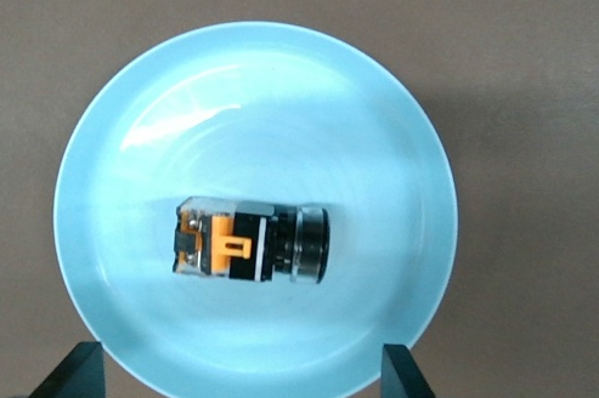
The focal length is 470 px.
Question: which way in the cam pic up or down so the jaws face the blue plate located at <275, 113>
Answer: up

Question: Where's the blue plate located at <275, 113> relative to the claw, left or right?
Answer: right

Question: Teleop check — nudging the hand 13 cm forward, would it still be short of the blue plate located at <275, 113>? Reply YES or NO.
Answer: NO

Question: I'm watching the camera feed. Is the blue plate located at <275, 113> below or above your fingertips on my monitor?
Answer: above

